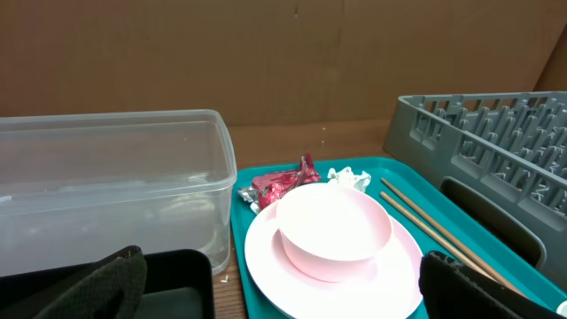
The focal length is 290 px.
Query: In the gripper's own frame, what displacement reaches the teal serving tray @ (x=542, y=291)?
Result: right 264 millimeters, down 176 millimeters, forward 132 millimeters
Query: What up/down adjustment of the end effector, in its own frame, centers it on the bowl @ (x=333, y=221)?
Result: down 143 millimeters
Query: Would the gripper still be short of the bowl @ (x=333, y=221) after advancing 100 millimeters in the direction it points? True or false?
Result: true
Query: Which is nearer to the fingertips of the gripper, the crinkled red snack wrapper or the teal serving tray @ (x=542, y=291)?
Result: the crinkled red snack wrapper
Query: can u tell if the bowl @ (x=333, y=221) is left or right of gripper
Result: right
